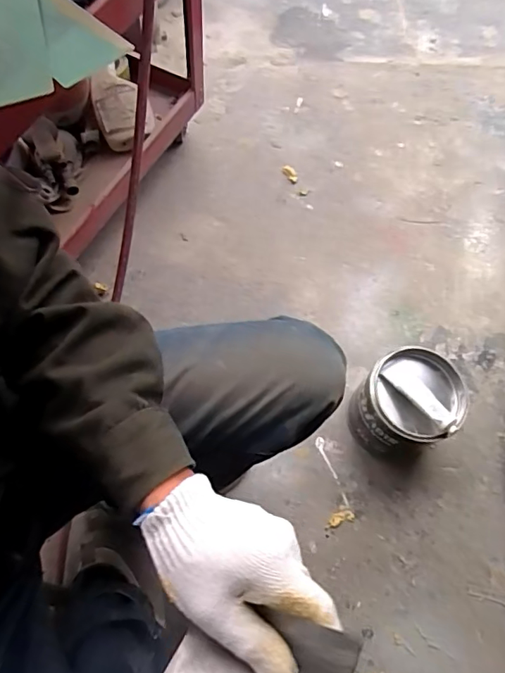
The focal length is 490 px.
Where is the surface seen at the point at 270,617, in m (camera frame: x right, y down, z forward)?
(0.011, 0.172, 0.305)

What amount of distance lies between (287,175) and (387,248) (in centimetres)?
27.7

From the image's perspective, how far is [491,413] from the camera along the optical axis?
3.076 feet

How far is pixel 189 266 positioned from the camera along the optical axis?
102.0 cm

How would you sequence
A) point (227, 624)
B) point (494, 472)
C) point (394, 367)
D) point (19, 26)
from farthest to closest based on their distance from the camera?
point (494, 472) > point (394, 367) > point (19, 26) > point (227, 624)

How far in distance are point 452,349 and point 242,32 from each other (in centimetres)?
94.0

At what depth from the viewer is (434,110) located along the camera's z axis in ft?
3.97

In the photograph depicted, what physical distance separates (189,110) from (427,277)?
1.985 feet

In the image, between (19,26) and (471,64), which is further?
(471,64)

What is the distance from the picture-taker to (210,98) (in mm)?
1186

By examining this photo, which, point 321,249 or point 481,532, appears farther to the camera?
point 321,249

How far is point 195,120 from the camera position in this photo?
114.6 cm

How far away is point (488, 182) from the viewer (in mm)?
1134

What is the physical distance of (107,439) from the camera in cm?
33.6

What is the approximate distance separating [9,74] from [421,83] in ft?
3.34

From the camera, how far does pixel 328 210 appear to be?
3.605 ft

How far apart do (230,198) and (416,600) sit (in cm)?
83.4

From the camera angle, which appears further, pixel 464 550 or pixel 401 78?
pixel 401 78

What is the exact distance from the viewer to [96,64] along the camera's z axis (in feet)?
1.93

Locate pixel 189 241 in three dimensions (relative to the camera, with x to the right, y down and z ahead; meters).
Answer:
(-0.135, -0.202, 1.034)

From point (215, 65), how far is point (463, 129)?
0.62 m

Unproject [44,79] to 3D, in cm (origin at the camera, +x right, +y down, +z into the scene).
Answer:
(-24.9, -30.7, 57.2)

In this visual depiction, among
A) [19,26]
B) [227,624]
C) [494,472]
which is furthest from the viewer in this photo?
[494,472]
